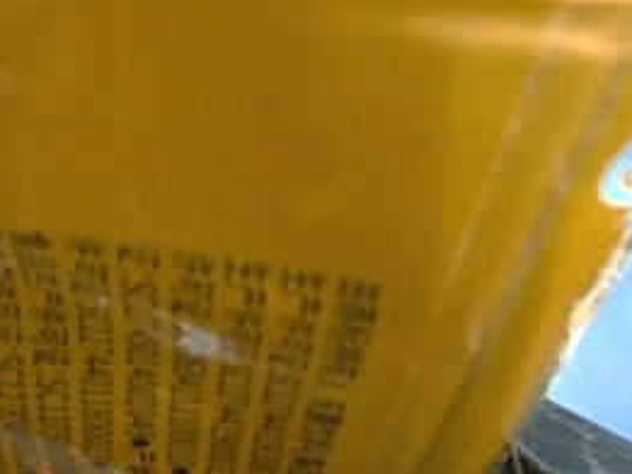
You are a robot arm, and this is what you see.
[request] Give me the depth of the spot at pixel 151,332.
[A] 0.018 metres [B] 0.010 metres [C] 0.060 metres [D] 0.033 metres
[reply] [C] 0.060 metres
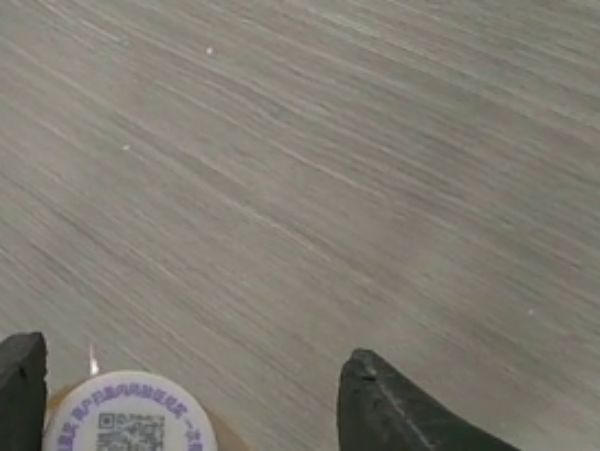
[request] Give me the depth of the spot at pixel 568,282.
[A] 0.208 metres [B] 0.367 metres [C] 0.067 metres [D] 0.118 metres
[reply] [B] 0.367 metres
